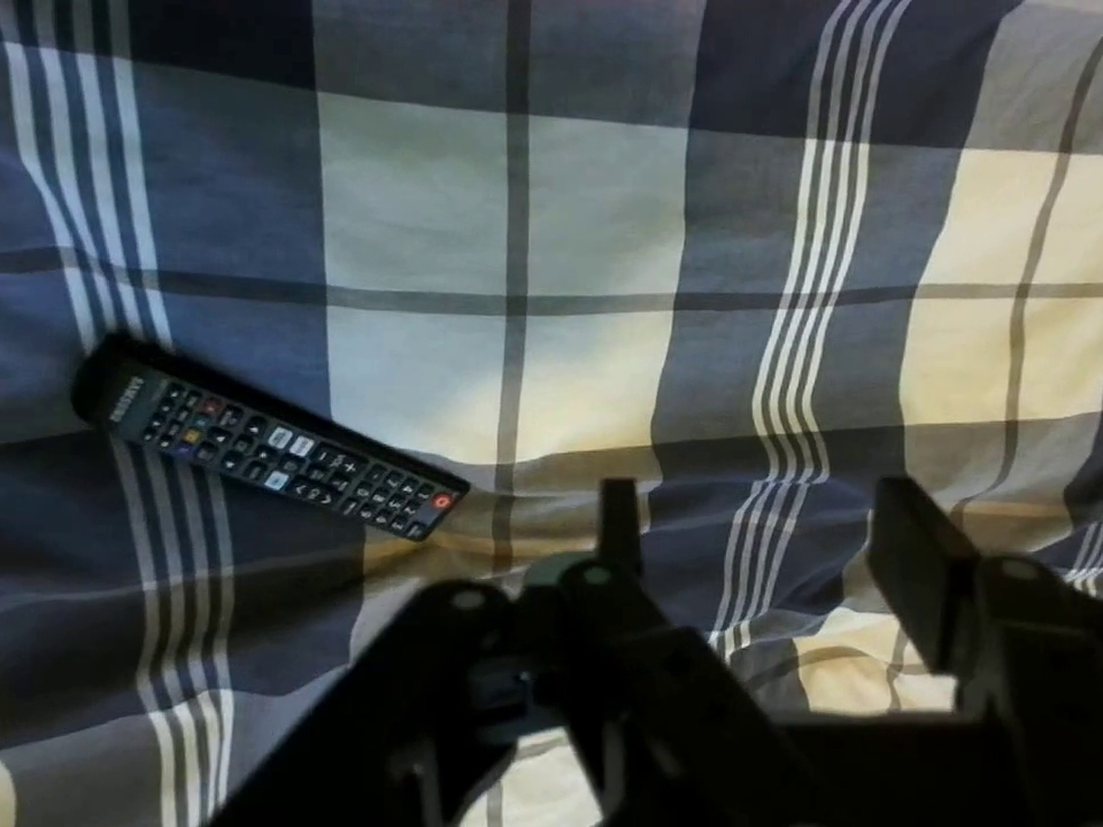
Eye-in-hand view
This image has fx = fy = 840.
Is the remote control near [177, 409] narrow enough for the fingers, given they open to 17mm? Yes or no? No.
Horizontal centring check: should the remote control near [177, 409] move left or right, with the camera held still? right
